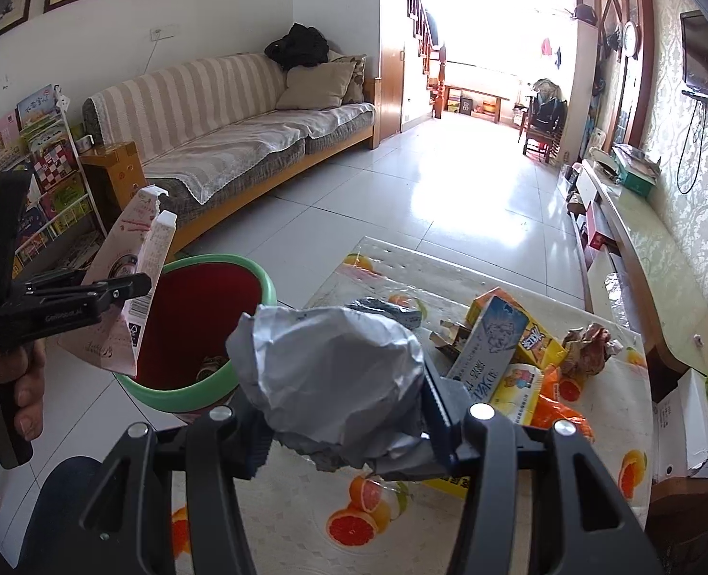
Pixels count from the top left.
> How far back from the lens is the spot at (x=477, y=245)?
The spot at (x=477, y=245) sits about 1.23 m away.
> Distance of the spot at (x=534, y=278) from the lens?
1.08 m.
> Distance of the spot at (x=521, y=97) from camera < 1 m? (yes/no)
no
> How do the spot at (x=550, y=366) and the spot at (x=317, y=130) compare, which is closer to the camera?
That would be the spot at (x=550, y=366).
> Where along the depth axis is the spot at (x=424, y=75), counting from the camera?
It's 2.61 m away.
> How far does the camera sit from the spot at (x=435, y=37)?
2.49 m or so.
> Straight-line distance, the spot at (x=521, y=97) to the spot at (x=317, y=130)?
Best guess: 3.75 m.
